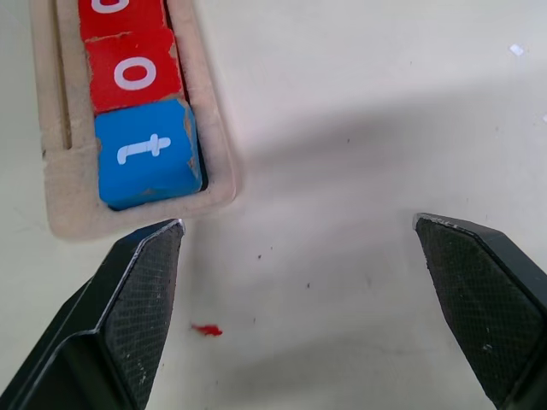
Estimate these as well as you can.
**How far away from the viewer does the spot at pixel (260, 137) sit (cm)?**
It's about 12.2 centimetres away.

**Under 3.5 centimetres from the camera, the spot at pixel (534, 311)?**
no

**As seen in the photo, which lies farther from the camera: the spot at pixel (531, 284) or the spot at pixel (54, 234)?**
The spot at pixel (54, 234), I'd say.

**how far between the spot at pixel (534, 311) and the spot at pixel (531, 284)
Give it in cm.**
Close to 0.5 centimetres.

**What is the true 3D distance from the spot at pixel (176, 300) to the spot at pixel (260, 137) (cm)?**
approx 6.2 centimetres

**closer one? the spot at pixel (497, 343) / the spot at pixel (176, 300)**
The spot at pixel (497, 343) is closer.

